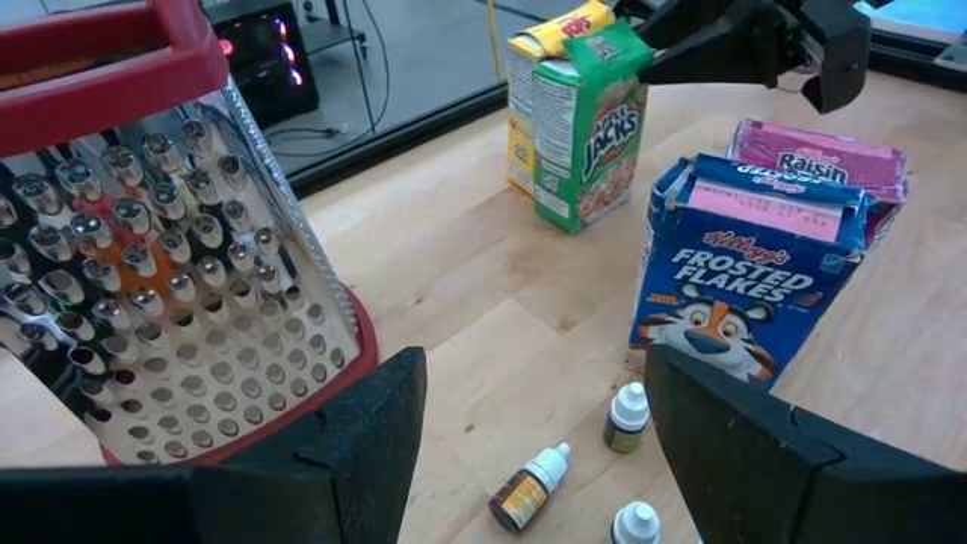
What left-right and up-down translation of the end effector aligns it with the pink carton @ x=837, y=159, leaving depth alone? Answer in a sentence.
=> The offset is 14.5 centimeters right and 3.1 centimeters up.
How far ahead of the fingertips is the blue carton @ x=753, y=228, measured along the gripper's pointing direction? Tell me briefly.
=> Around 8.8 centimeters forward.
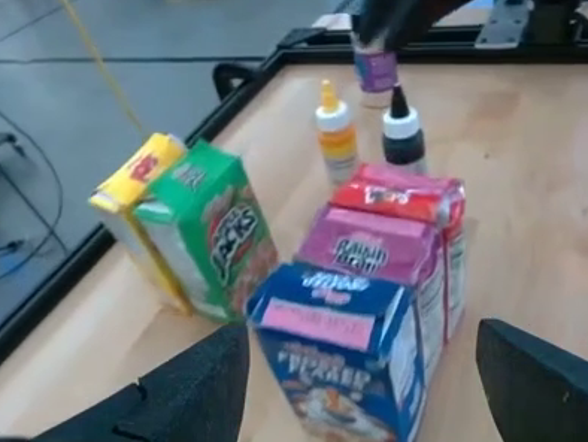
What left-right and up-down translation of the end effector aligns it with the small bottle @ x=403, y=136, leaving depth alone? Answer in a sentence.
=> The offset is 5.7 centimeters right and 1.2 centimeters up.
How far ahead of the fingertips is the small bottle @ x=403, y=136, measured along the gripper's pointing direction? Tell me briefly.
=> Around 28.9 centimeters forward.
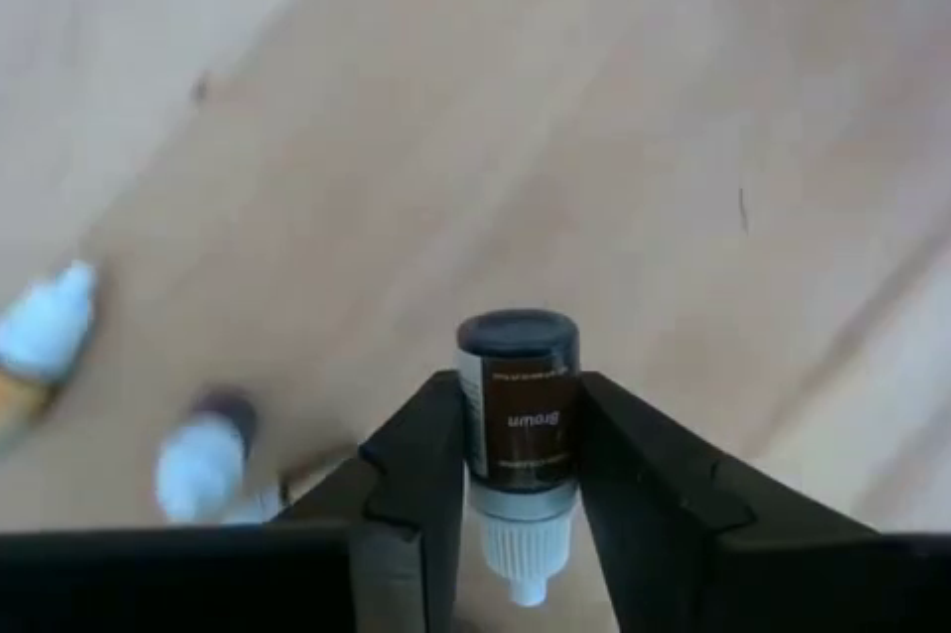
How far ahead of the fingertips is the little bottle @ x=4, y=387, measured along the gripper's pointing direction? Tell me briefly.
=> Around 2.5 centimeters forward.
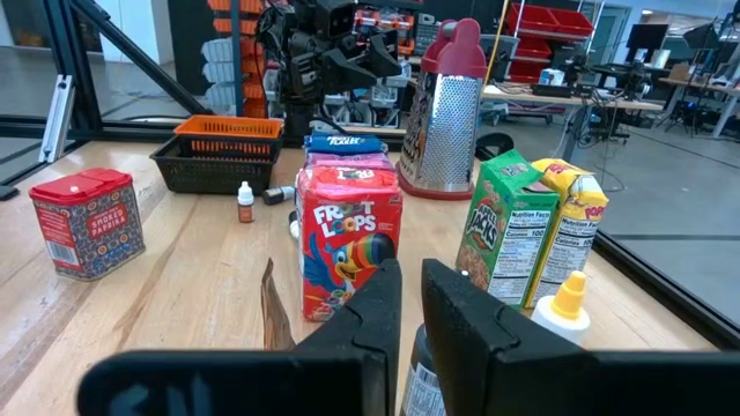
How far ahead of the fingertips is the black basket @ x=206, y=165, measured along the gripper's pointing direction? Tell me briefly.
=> Around 36.7 centimeters forward.
